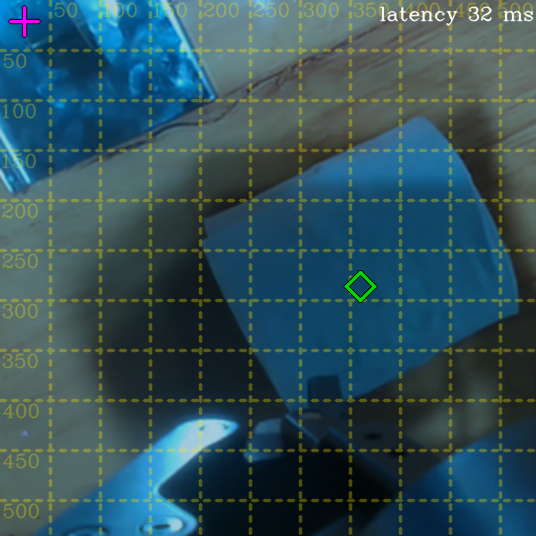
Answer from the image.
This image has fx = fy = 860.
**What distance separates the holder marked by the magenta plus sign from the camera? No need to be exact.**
Approx. 37 cm.

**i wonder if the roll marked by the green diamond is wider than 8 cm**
Yes.

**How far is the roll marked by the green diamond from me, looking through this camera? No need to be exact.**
Approx. 34 cm.

